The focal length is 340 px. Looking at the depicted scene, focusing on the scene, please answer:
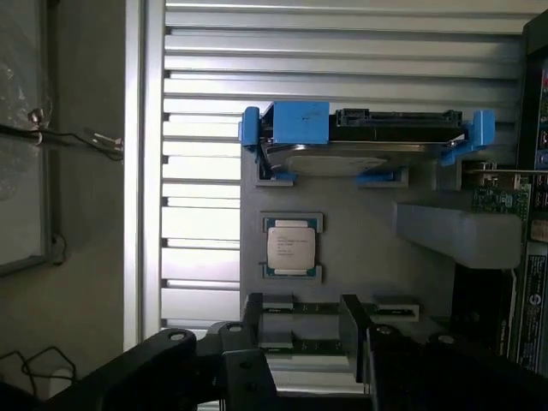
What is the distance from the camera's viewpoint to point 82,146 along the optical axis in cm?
56.9

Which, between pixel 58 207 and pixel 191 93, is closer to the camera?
pixel 191 93

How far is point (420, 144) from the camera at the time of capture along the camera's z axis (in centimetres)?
16.3

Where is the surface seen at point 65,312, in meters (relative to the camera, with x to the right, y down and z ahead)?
(-0.735, 0.366, 1.179)

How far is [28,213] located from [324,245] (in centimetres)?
109.6

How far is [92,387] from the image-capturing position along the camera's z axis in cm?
7.6

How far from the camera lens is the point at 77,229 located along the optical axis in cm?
115.6

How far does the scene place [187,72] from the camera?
12.49 inches

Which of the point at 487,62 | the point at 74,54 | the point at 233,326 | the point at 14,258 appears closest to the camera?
the point at 233,326

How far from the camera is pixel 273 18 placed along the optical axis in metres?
0.31

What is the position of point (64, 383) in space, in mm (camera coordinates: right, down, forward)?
(-745, 620, 1189)

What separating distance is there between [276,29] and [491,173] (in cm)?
22.2

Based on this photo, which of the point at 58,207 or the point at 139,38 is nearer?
the point at 139,38

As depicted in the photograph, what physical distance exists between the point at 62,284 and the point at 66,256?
0.10m

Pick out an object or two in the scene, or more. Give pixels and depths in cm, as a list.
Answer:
- cpu (291, 249): 30.0 cm
- hard drive (360, 142): 16.2 cm

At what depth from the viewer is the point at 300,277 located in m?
0.30

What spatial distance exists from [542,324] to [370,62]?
28.4cm

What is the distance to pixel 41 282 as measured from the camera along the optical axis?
1.18 meters
